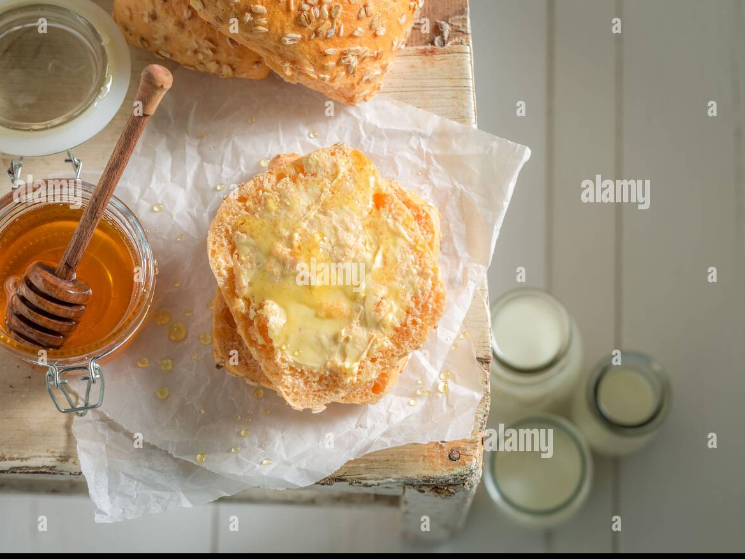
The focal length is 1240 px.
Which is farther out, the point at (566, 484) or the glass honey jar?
the point at (566, 484)
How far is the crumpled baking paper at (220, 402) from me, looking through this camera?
56.1 centimetres
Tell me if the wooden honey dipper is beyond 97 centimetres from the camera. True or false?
false
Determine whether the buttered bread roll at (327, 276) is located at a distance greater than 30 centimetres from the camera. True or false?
true
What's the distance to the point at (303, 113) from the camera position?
58.5 centimetres
